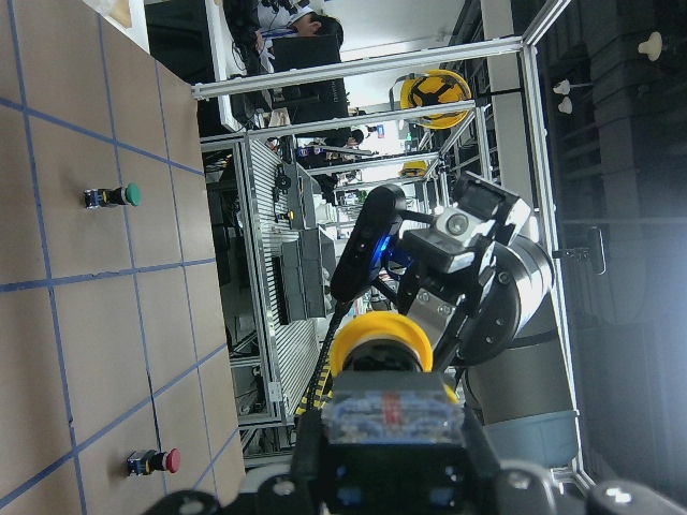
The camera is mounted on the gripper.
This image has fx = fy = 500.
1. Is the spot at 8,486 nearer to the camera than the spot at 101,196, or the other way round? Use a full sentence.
Depth-wise, of the spot at 101,196 and the spot at 8,486, the nearer is the spot at 8,486.
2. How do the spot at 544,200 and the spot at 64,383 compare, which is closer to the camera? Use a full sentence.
Looking at the spot at 544,200 and the spot at 64,383, the camera sits closer to the spot at 64,383.
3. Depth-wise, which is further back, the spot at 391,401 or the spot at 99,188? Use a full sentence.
Of the pair the spot at 391,401 and the spot at 99,188, the one farther out is the spot at 99,188.
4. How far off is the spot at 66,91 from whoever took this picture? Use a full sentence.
The distance from the camera to the spot at 66,91 is 77.9 centimetres.
